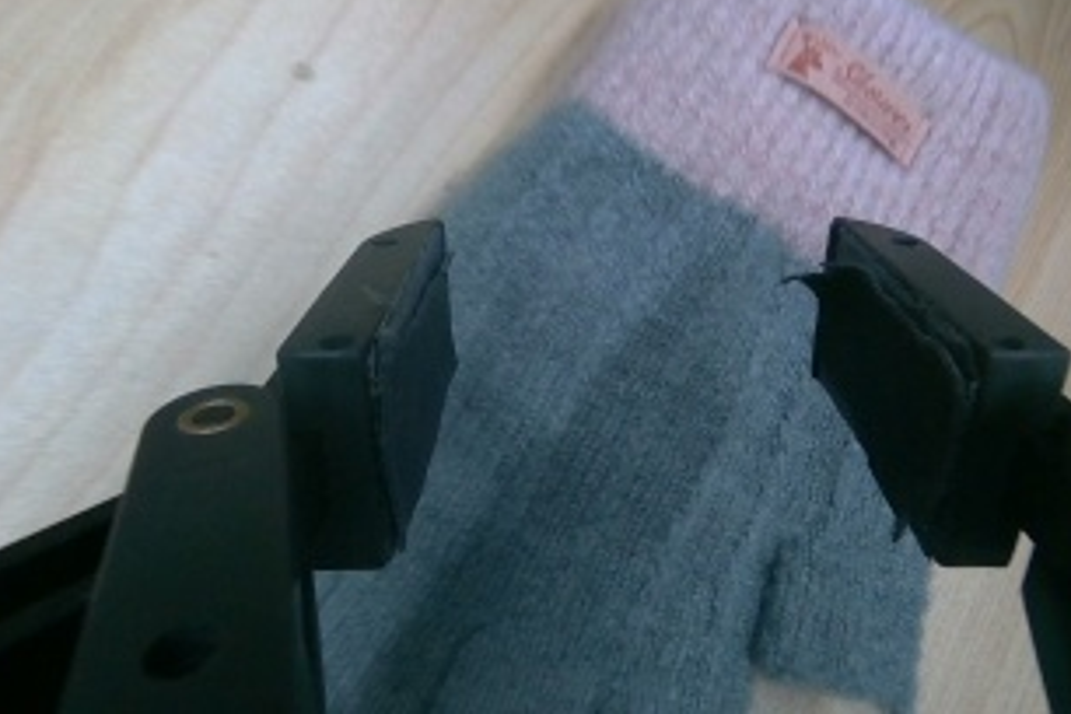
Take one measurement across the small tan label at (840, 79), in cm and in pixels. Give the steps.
True size ≈ 3.1 cm
Edge pixels: (781, 36), (922, 139)
Apparent size = √((922 − 781)² + (139 − 36)²) = 175 px
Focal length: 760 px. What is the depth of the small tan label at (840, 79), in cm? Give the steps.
Distance from the camera = focal length × true size ÷ apparent size = 760 × 3.1 ÷ 175 = 13.5 cm
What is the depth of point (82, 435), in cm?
12.4
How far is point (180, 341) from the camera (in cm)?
13.2
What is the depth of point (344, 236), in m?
0.143
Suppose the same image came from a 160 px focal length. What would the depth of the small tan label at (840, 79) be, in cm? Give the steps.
Distance from the camera = focal length × true size ÷ apparent size = 160 × 3.1 ÷ 175 = 2.8 cm
